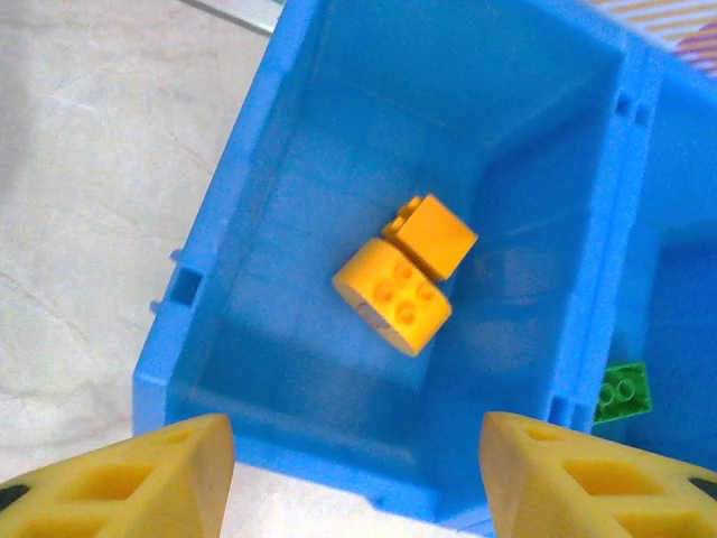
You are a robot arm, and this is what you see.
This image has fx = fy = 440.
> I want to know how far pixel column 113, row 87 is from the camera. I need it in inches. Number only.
9.7
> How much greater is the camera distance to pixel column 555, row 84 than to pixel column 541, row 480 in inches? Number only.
6.0
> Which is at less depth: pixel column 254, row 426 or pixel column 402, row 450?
pixel column 254, row 426
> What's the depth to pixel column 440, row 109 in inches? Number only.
10.5
